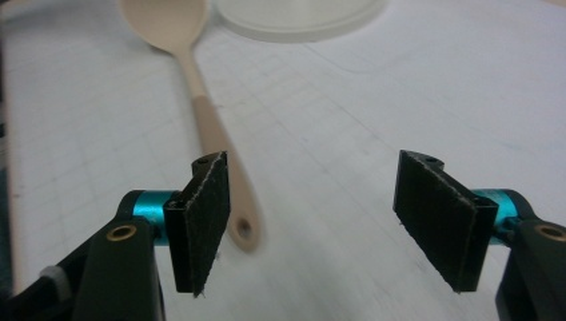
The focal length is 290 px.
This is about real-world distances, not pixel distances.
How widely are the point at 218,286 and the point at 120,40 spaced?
312 mm

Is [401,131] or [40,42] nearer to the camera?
[401,131]

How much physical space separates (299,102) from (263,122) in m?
0.035

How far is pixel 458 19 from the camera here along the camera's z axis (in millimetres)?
293

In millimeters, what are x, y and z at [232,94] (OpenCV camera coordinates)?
(-43, -57, 253)

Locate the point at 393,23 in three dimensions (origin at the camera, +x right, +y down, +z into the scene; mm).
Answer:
(115, -142, 300)

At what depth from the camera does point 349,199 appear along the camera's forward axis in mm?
180

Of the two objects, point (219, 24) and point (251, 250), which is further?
point (219, 24)

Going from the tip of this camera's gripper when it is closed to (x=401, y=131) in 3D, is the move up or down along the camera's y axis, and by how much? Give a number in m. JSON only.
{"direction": "up", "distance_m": 0.027}

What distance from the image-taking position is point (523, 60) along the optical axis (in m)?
0.245

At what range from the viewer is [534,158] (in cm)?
18.7

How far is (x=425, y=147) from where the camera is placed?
19.9cm

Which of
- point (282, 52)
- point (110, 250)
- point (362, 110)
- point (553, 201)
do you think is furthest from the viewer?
point (282, 52)

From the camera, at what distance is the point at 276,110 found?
23.5 centimetres

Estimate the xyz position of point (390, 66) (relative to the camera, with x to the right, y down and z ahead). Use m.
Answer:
(0.096, -0.083, 0.257)

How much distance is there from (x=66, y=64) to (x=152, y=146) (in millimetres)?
185

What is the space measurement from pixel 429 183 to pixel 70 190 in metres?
0.228

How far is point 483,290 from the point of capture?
0.144 metres

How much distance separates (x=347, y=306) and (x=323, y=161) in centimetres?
9.2

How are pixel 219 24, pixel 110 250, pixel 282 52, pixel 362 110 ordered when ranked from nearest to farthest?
pixel 110 250 → pixel 362 110 → pixel 282 52 → pixel 219 24

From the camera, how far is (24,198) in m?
0.204

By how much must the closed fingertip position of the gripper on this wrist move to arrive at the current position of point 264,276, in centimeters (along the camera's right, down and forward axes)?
(-1.8, 5.6, 4.4)

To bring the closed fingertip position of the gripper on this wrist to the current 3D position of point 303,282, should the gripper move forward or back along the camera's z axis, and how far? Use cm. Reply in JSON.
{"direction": "forward", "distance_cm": 4.0}

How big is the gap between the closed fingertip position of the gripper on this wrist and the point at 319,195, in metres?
0.074

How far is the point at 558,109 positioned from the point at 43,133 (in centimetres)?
40.6

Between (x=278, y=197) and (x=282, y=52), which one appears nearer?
(x=278, y=197)

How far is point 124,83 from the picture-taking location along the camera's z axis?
27.9 centimetres
